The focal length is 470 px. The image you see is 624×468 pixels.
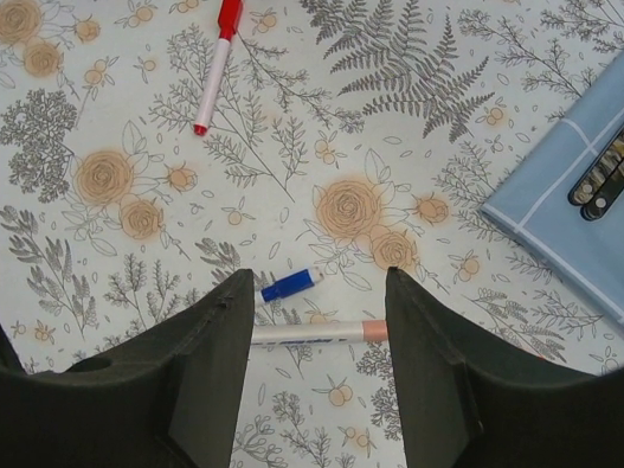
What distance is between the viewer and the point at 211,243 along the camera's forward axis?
1.029 feet

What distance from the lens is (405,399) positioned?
4.60 inches

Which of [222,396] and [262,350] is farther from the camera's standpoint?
[262,350]

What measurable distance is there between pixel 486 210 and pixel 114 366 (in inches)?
10.65

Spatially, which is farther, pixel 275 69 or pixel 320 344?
pixel 275 69

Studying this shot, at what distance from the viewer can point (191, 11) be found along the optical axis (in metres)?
0.342

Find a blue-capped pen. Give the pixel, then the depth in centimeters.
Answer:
(290, 284), 29.4 centimeters

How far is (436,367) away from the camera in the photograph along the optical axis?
3.26 inches

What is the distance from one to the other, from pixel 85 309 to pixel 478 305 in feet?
0.845

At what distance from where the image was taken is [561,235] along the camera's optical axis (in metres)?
0.293

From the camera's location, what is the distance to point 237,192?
0.318 metres

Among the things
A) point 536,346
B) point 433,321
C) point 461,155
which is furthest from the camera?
point 461,155

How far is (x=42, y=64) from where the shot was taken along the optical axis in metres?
0.341

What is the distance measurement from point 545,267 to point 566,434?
0.286m

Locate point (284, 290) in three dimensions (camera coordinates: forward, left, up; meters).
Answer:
(0.294, 0.017, -0.035)

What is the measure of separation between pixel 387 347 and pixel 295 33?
230 millimetres

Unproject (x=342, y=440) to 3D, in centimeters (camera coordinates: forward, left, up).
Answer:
(29.0, -1.9, -12.7)

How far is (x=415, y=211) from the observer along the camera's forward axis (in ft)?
1.018
